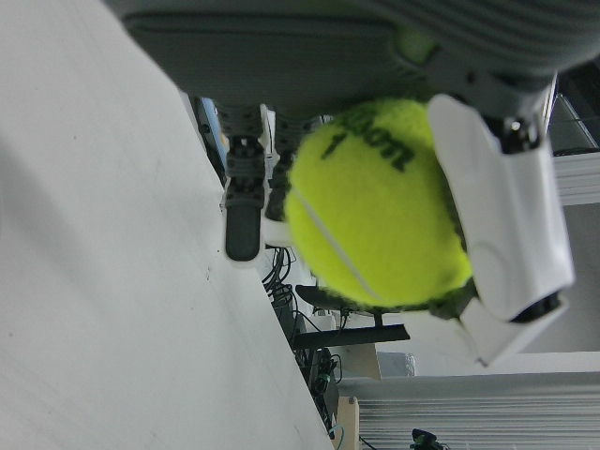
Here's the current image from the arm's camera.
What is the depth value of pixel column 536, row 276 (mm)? about 87 millimeters
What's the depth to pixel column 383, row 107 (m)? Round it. about 0.10 meters
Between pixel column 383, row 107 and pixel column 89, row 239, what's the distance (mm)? about 338 millimeters
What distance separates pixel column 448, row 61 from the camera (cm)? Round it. about 8 centimeters
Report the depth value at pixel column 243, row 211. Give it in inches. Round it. about 7 inches
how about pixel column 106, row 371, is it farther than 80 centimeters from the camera nope
